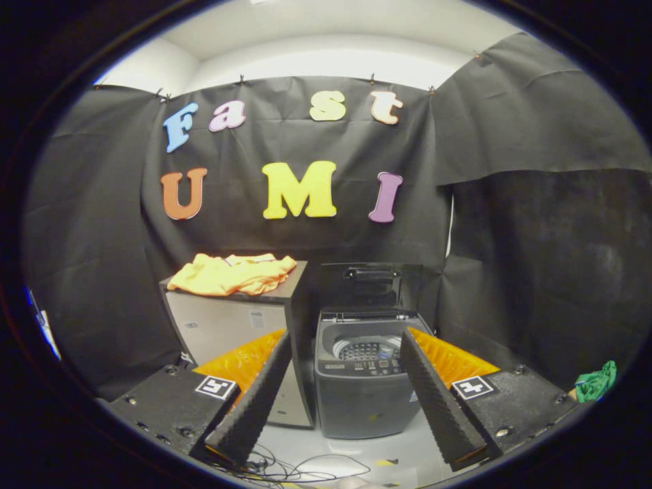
- nearer to lens (point (x=488, y=284) / point (x=301, y=136)): Point (x=488, y=284)
- point (x=274, y=149) distance from lens: 38.7 in
- grey cabinet pixel: (x=228, y=326)
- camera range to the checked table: Not found
